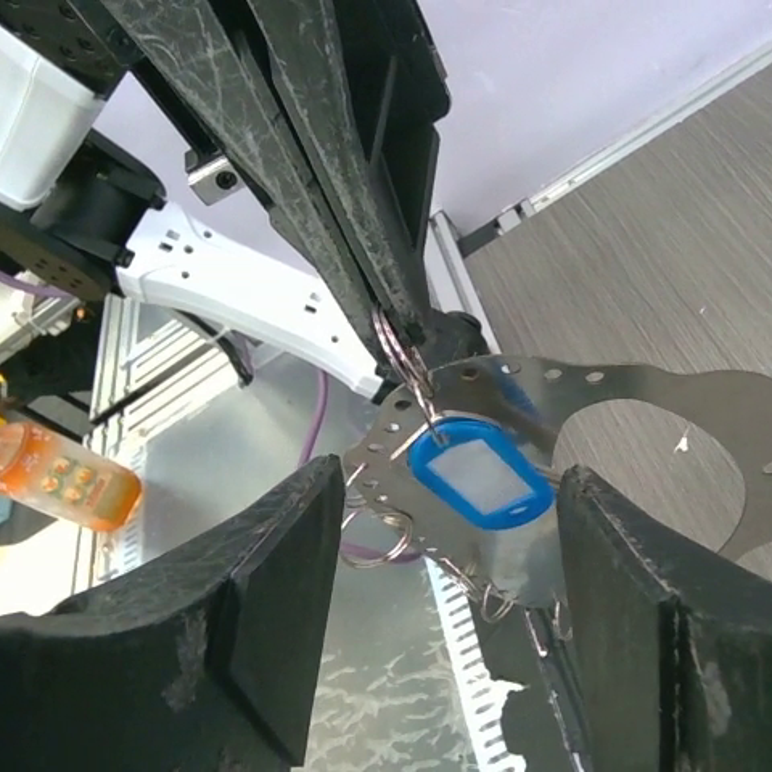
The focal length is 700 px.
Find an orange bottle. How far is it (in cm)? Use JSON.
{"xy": [31, 465], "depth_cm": 70.8}
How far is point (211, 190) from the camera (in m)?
0.199
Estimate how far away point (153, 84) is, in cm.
17.3
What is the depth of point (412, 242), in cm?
16.8
